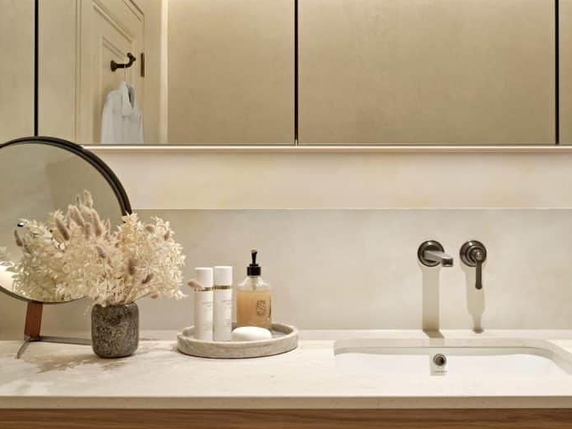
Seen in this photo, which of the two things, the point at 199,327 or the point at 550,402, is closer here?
the point at 550,402

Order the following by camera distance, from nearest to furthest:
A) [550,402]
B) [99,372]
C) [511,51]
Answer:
[550,402] → [99,372] → [511,51]

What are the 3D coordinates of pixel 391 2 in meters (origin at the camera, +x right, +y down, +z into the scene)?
(0.26, -0.51, 1.35)

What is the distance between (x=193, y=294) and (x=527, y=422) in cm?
83

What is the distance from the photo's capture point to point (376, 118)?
134 centimetres

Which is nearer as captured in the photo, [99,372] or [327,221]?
[99,372]

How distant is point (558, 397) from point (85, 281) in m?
0.84

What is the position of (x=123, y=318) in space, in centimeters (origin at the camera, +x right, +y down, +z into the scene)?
(-32, 20, 113)

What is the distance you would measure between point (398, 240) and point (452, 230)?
14 centimetres

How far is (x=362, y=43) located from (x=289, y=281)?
24.0 inches

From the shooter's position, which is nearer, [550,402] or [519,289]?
[550,402]

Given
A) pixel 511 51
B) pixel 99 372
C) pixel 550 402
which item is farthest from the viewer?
pixel 511 51

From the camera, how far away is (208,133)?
1.37 m

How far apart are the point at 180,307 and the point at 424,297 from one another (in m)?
0.61

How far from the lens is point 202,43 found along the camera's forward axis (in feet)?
4.54

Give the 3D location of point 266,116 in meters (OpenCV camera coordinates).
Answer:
(-0.04, -0.24, 1.36)

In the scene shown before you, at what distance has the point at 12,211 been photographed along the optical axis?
1.30 meters

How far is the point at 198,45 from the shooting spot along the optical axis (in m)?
1.38

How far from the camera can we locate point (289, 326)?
4.26 feet

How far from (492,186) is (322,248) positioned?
442 millimetres

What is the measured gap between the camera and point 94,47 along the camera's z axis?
1.39 metres

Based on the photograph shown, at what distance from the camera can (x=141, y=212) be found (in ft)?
4.61

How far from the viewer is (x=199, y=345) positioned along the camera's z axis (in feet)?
3.69
